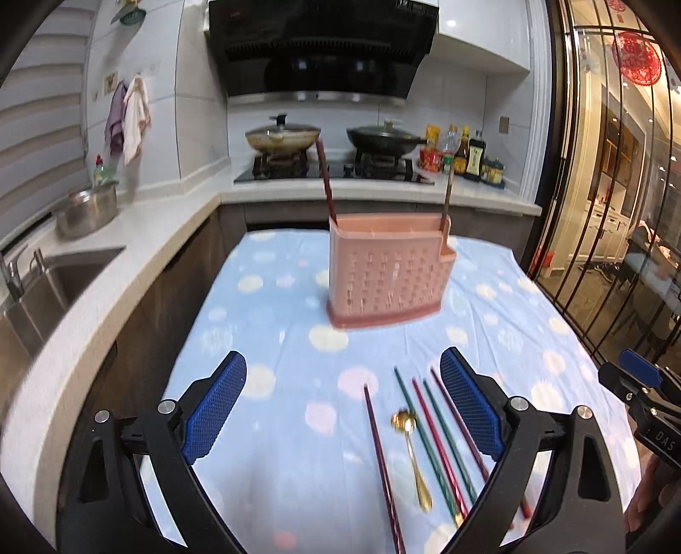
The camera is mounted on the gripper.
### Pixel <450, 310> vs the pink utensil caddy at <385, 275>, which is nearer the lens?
the pink utensil caddy at <385, 275>

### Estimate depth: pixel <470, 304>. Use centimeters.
43.0cm

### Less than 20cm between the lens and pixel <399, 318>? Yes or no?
no

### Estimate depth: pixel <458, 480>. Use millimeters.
185mm

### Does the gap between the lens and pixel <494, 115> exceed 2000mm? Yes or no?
no

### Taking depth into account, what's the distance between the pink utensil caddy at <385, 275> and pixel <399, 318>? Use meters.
0.088m

